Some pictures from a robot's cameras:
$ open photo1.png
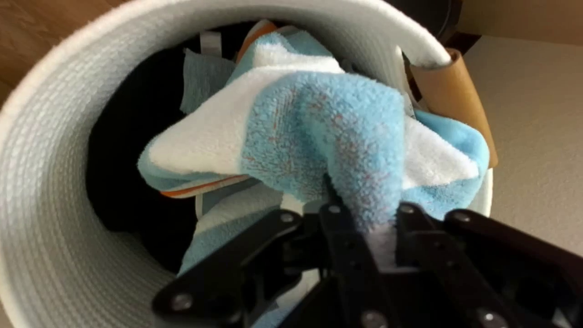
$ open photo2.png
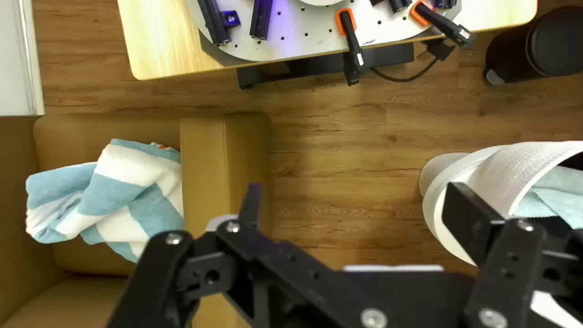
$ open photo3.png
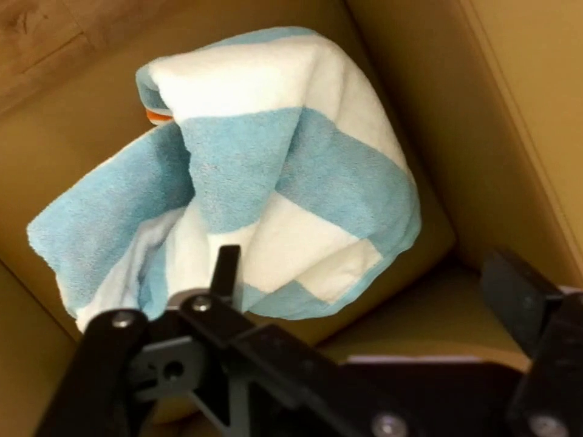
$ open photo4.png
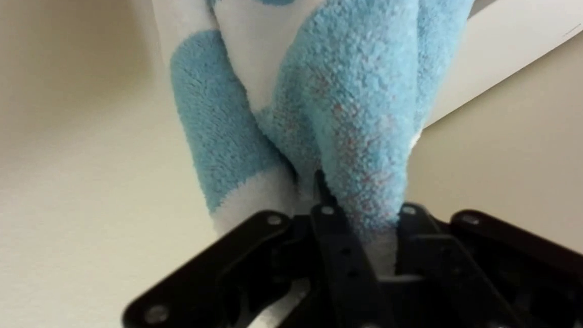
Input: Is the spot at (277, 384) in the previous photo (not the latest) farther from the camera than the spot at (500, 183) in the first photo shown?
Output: No.
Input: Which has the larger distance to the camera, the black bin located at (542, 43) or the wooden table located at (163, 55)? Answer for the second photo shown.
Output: The black bin.
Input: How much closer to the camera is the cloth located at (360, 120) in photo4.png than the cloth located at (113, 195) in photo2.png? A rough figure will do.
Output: 67 cm.
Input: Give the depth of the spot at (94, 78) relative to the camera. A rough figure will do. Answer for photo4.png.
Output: 56 cm.
